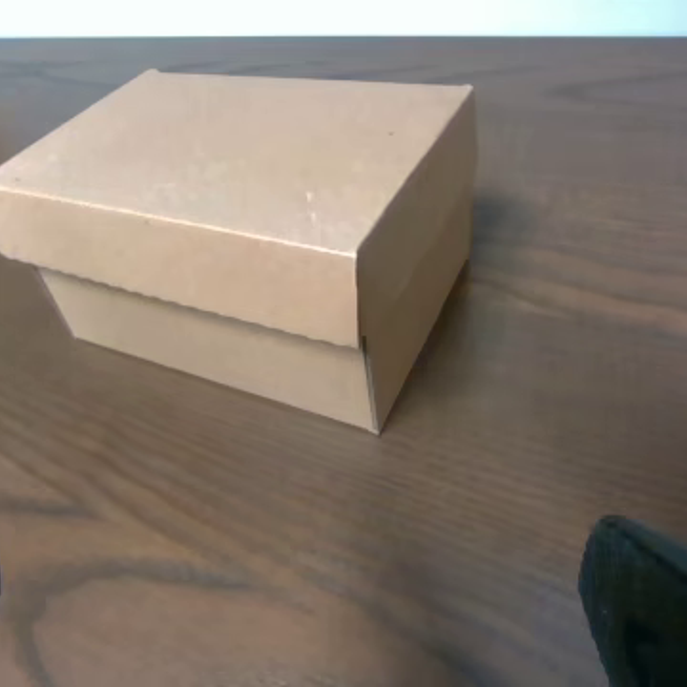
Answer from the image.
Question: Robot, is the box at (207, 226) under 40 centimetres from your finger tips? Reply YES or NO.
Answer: YES.

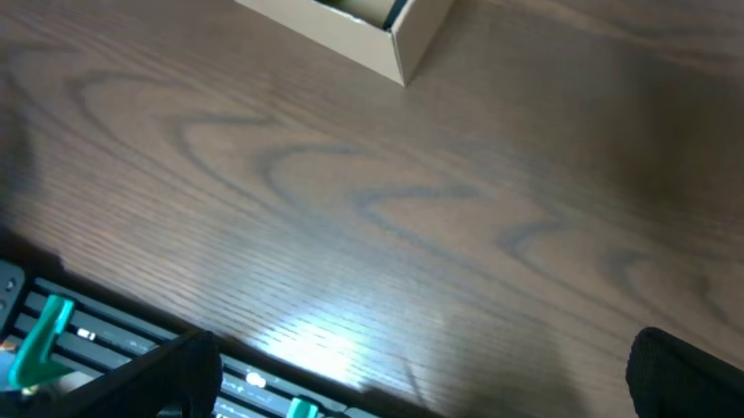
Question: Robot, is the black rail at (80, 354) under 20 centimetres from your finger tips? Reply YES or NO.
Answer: NO.

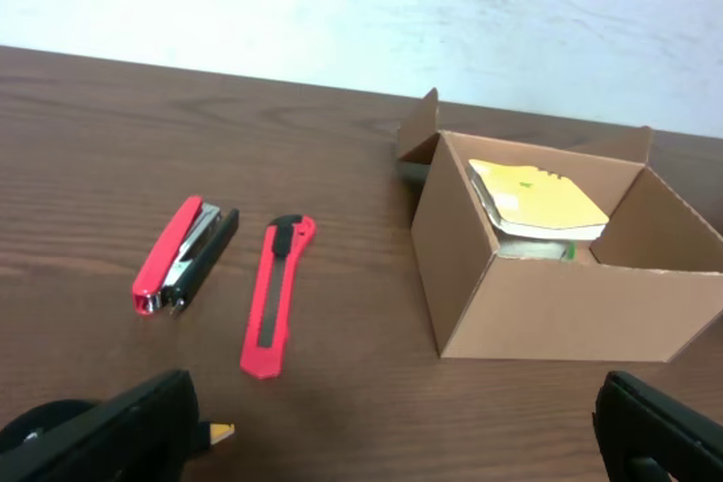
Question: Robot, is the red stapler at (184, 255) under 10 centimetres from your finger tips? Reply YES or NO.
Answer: NO.

